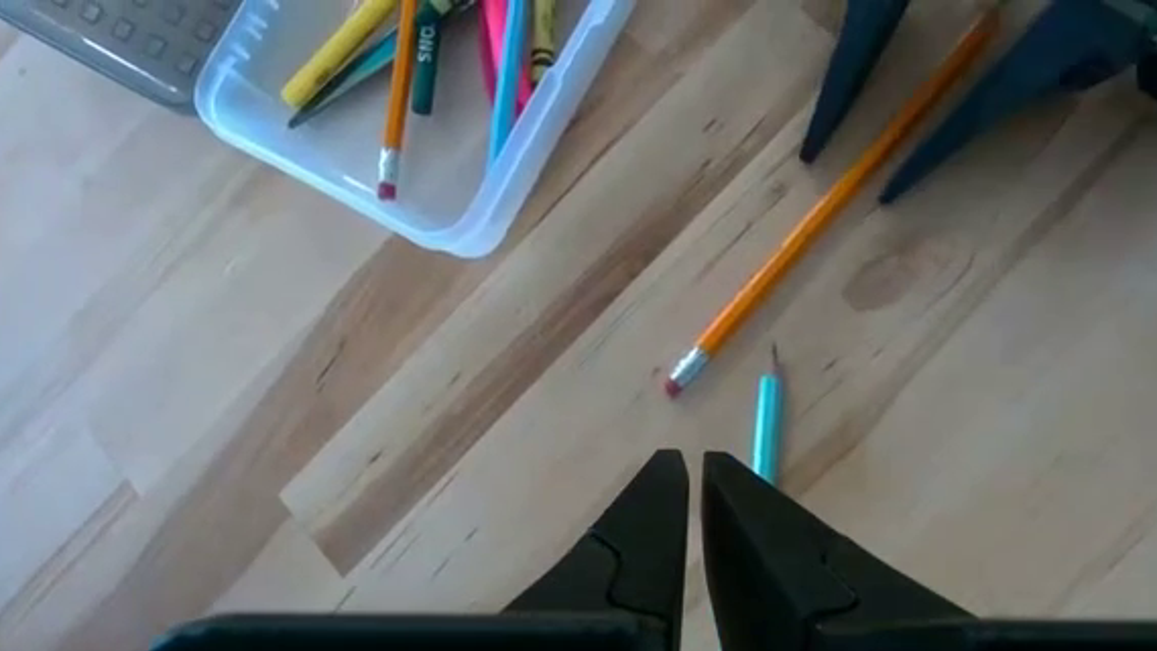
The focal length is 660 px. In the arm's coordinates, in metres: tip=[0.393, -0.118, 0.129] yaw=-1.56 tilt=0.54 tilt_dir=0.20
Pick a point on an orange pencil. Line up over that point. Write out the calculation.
Orange pencil: pixel (928, 94)
Spot straight below the gripper: (712, 490)
Error right in the picture ≈ 0.082 m
Error up in the picture ≈ 0.139 m
Picture right, in the arm's axes = (cos(yaw), sin(yaw)) = (cos(-1.56), sin(-1.56)) = (0.011, -1.000)
Picture up, in the arm's axes = (-sin(yaw), cos(yaw)) = (1.000, 0.011)
Move = error right × picture right + error up × picture up = 0.082 × (0.011, -1.000) + 0.139 × (1.000, 0.011) = (0.140, -0.080) m
Goal = tip + move = (0.393, -0.118) + (0.140, -0.080) = (0.533, -0.198) m
Length of the move = √(0.140² + (-0.080)²) = 0.161 m
Lined up already (within 0.02 m)? 0.161 ≥ 0.02, so no
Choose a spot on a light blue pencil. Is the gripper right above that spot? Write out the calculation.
Light blue pencil: pixel (507, 60)
Spot straight below the gripper: (712, 490)
Error right in the picture ≈ -0.072 m
Error up in the picture ≈ 0.159 m
Picture right, in the arm's axes = (cos(yaw), sin(yaw)) = (cos(-1.56), sin(-1.56)) = (0.011, -1.000)
Picture up, in the arm's axes = (-sin(yaw), cos(yaw)) = (1.000, 0.011)
Move = error right × picture right + error up × picture up = -0.072 × (0.011, -1.000) + 0.159 × (1.000, 0.011) = (0.158, 0.074) m
Goal = tip + move = (0.393, -0.118) + (0.158, 0.074) = (0.551, -0.044) m
Length of the move = √(0.158² + 0.074²) = 0.174 m
Lined up (within 0.02 m)? 0.174 ≥ 0.02, so no
